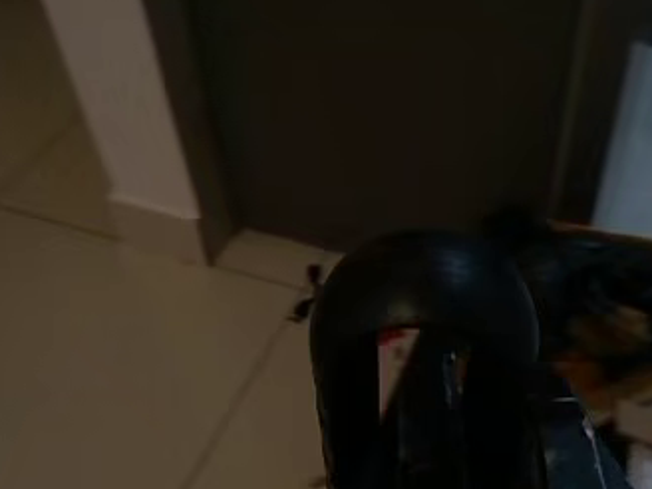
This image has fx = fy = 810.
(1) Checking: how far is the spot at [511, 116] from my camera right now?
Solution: approximately 87.4 centimetres
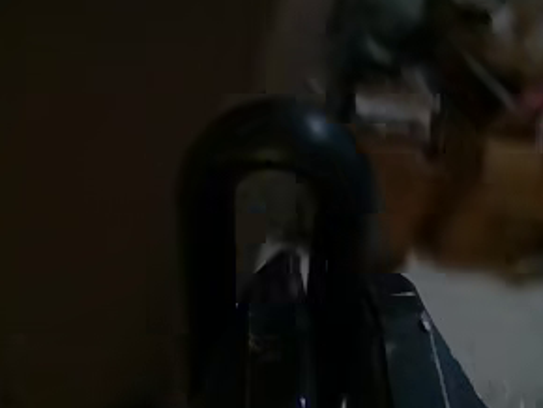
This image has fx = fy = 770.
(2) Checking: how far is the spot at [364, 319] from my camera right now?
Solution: approximately 9.2 centimetres
